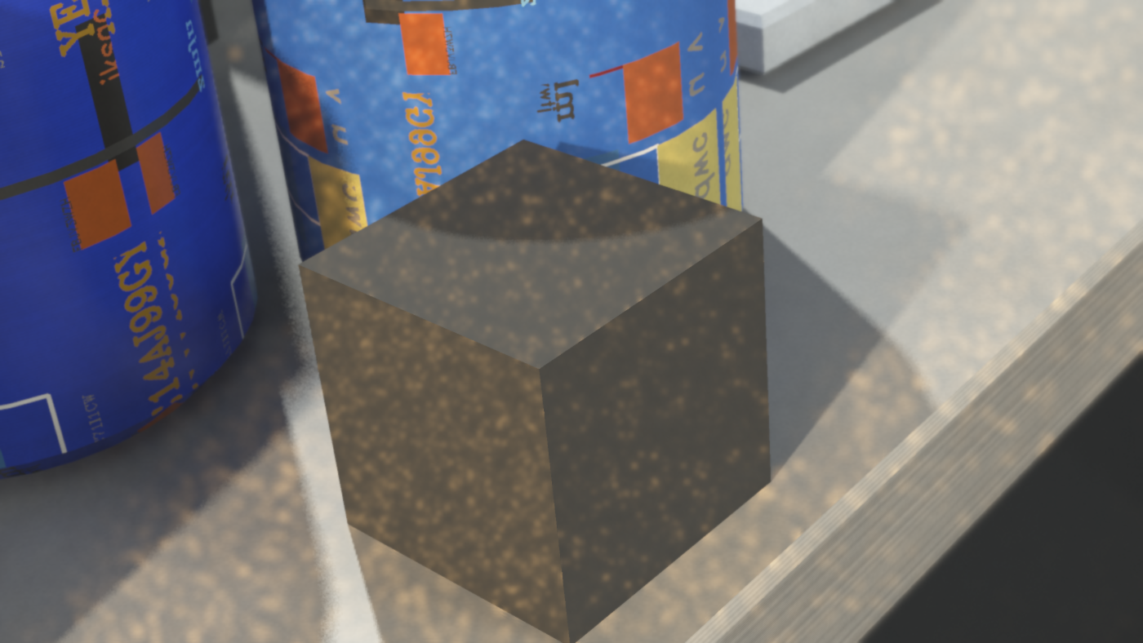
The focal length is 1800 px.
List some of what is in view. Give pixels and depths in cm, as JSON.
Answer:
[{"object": "cube", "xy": [545, 379], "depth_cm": 21.9}]

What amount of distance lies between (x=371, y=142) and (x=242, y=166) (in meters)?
0.10

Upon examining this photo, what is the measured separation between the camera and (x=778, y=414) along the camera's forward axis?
0.28 metres

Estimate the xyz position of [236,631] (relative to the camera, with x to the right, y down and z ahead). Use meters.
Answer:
(-0.046, 0.043, 0.249)

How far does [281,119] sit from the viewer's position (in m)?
0.30

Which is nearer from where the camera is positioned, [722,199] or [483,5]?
[483,5]

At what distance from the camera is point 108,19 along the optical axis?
0.26 metres

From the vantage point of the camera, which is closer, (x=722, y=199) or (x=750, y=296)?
(x=750, y=296)

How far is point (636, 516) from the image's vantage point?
0.24m

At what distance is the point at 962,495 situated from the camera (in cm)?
29.2

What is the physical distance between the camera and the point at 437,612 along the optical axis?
0.817 ft

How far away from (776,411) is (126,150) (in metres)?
0.11

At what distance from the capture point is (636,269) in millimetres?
235

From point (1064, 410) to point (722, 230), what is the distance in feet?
0.34

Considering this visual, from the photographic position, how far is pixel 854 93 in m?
0.38

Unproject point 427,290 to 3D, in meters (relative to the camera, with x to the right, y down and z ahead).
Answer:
(-0.019, -0.004, 0.235)

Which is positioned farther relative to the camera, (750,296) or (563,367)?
(750,296)
